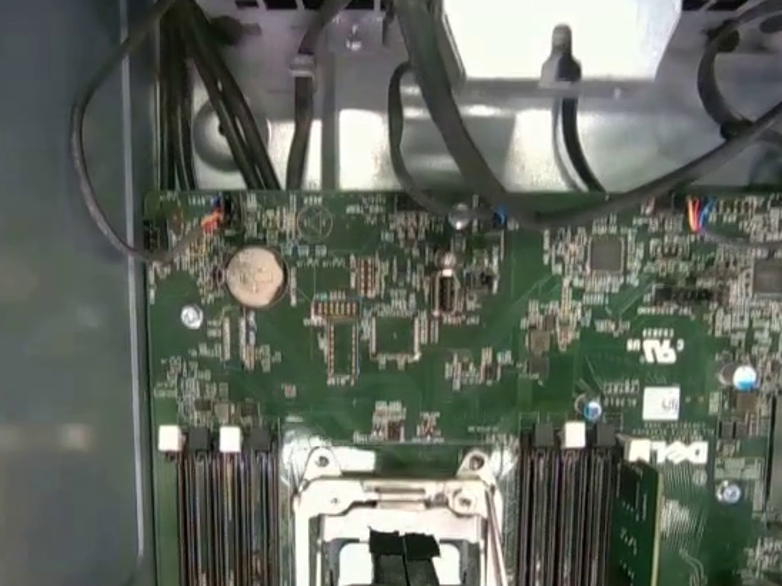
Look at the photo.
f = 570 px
> What's the distance from my viewpoint to the coin battery?
About 195 millimetres
> need width of the coin battery
About 22 millimetres
